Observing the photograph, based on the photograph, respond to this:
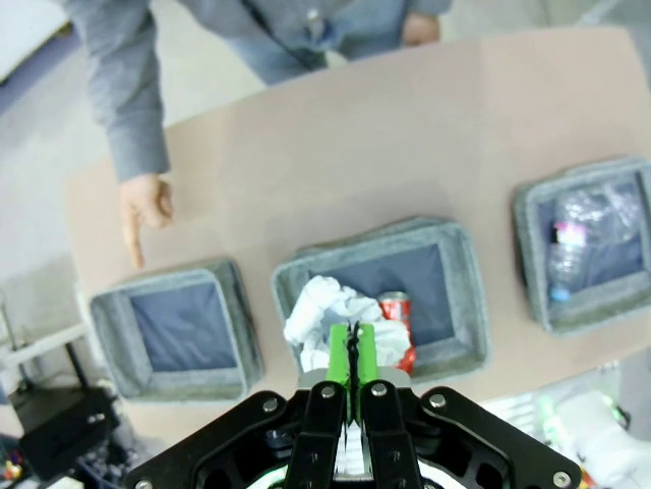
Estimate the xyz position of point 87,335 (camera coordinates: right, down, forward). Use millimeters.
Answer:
(-1289, 455, 1720)

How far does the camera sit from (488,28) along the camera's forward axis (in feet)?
4.163

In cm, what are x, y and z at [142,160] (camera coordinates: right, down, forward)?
(-24.1, -12.2, 44.7)

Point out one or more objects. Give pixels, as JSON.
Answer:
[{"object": "crumpled white ball", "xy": [332, 311]}]

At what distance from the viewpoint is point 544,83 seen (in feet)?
1.598

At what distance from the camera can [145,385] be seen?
0.656 m

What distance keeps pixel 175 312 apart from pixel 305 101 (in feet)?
1.416

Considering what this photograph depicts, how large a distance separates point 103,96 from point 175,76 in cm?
128.3

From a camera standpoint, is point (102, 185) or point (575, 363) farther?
point (102, 185)

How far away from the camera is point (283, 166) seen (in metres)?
0.579

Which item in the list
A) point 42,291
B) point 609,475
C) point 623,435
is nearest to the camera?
point 609,475

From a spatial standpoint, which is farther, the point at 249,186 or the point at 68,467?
the point at 68,467

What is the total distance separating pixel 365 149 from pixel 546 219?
1.005 feet

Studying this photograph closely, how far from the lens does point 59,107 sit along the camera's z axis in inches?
63.96

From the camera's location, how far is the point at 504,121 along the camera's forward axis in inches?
20.11

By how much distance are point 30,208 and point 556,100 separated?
98.18 inches

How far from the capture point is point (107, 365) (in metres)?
0.592

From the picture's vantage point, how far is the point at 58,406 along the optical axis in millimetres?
1402
